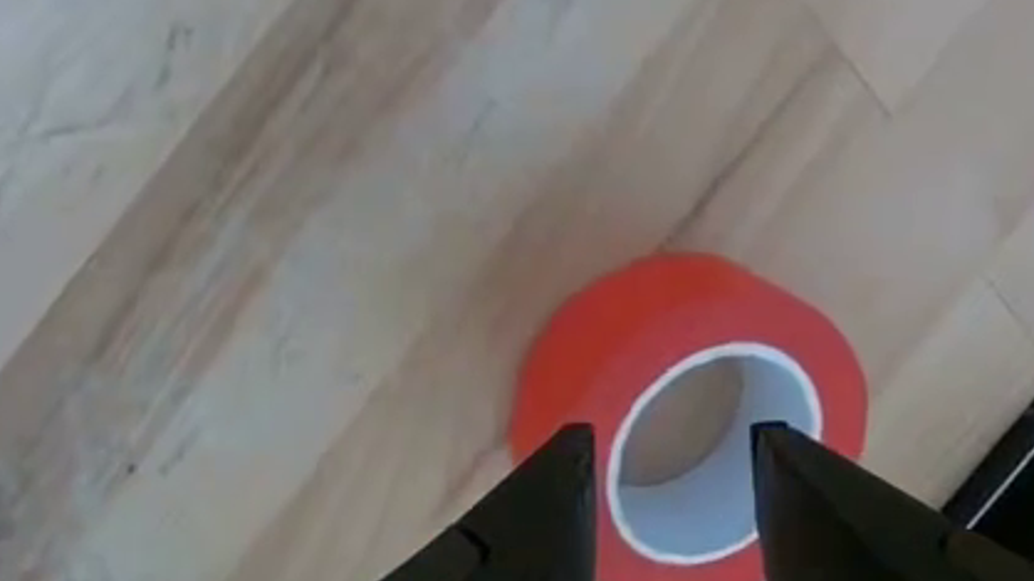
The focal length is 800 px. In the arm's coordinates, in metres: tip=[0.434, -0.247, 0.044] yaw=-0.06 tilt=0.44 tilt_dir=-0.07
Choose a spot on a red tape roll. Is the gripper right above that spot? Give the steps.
Red tape roll: at (681, 312)
Spot straight below the gripper: (595, 379)
Gap right in the image ≈ 0.014 m
Gap up in the image ≈ 0.010 m
Image right, in the arm's axes = (cos(yaw), sin(yaw)) = (cos(-0.06), sin(-0.06)) = (0.998, -0.060)
Image up, in the arm's axes = (-sin(yaw), cos(yaw)) = (0.060, 0.998)
Move = gap right × image right + gap up × image up = 0.014 × (0.998, -0.060) + 0.010 × (0.060, 0.998) = (0.015, 0.009) m
New position = tip + move = (0.434, -0.247) + (0.015, 0.009) = (0.449, -0.238) m
Distance to move = √(0.015² + 0.009²) = 0.017 m
Lined up (within 0.02 m)? 0.017 < 0.02, so yes
